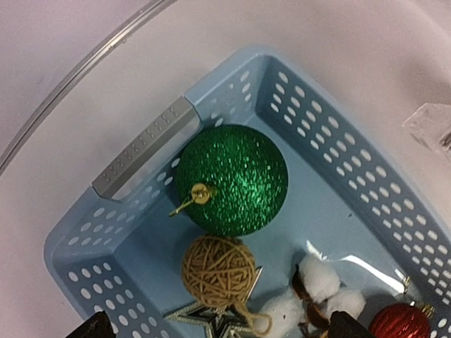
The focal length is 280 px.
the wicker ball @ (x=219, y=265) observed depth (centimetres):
17.8
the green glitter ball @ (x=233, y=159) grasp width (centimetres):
7.2
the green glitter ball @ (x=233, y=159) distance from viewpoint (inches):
6.3
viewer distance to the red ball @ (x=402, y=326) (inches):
6.4
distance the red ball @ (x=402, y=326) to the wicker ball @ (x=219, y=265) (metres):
0.152
